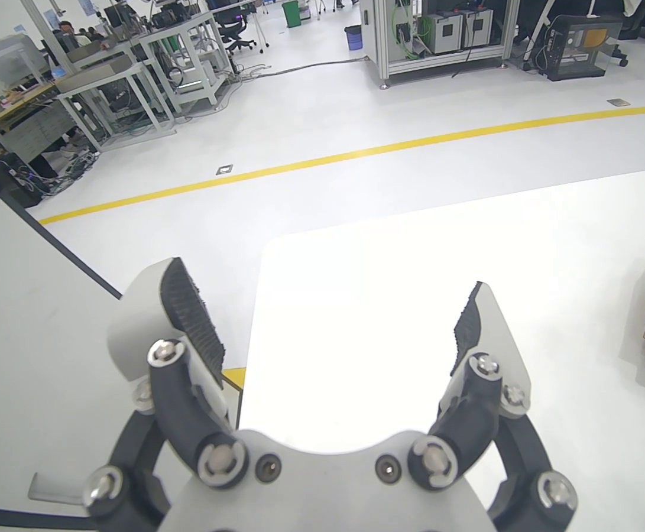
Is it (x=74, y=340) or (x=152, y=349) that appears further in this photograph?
(x=74, y=340)

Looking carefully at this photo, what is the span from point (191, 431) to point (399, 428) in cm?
26.5

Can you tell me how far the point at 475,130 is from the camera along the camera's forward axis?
1.868m

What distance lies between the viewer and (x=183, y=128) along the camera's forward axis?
3112 millimetres

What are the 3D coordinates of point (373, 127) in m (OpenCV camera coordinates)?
(0.397, -1.070, 2.175)

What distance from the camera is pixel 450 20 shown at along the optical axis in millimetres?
2278

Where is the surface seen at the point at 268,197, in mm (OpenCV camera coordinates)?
(-348, -438, 1836)

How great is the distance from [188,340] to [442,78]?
3.296 metres

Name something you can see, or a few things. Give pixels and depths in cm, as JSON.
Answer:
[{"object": "green bin", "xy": [292, 15], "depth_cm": 551.6}, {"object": "blue bin", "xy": [352, 39], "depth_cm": 371.1}]

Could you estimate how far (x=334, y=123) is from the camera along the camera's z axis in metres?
2.357

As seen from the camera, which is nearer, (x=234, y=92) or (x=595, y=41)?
(x=595, y=41)

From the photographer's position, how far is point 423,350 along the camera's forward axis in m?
0.322

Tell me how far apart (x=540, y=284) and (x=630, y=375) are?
0.433 feet

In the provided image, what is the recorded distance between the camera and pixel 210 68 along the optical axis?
3.263 meters

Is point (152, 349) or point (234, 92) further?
point (234, 92)

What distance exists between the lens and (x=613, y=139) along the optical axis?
1.540 meters

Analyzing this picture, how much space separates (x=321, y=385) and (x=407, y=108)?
2532 mm

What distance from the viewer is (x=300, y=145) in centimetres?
221.4
